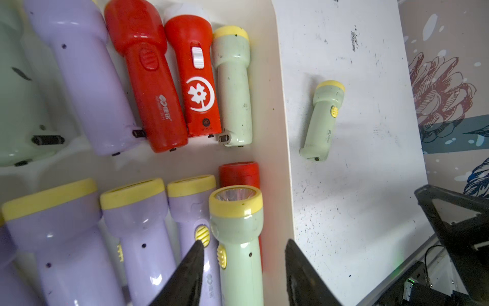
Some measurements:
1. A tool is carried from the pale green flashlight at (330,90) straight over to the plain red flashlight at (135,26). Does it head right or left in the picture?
left
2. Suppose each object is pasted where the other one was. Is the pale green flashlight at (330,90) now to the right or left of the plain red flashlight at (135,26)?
left
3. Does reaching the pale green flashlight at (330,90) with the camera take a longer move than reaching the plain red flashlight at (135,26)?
yes
